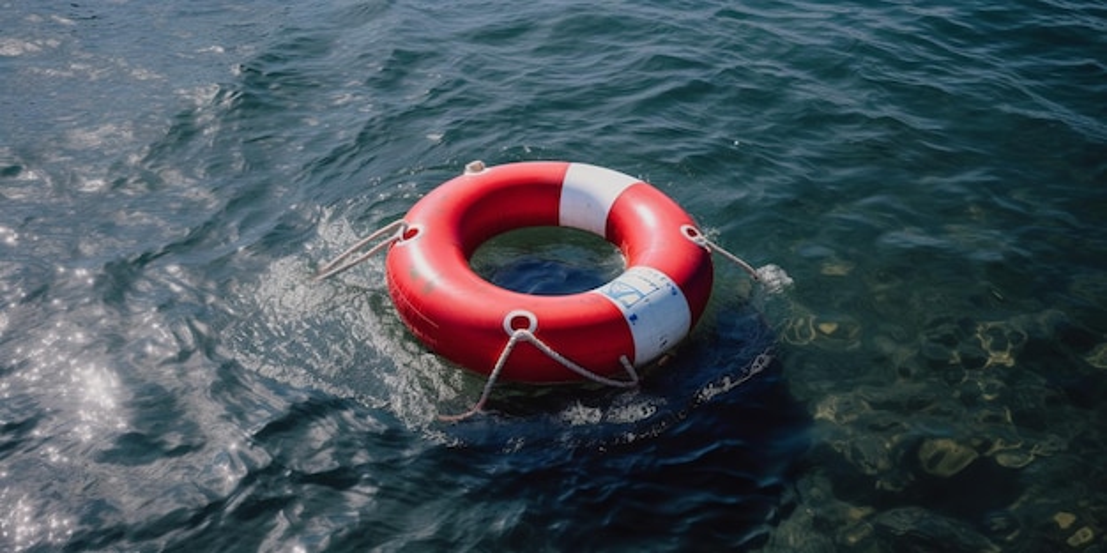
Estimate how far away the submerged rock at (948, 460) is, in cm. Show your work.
Edge pixels: (920, 445), (977, 458)
True span ≈ 28.4 cm
Span in the image = √((977 − 920)² + (458 − 445)²) = 58 px
Focal length ≈ 830 px
Distance = focal length × true span / span in the image = 830 × 28.4 / 58 = 406.4 cm
